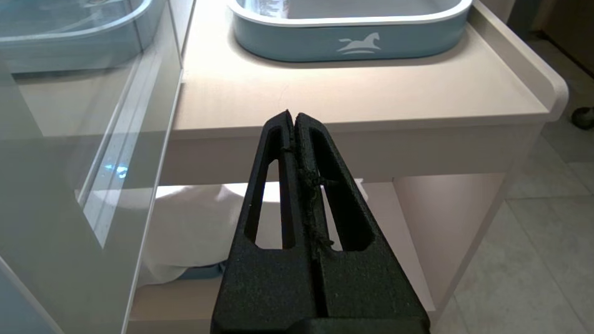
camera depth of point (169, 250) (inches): 30.3
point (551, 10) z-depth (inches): 91.0
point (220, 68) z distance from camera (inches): 21.0
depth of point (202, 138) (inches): 18.0
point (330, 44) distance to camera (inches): 21.0
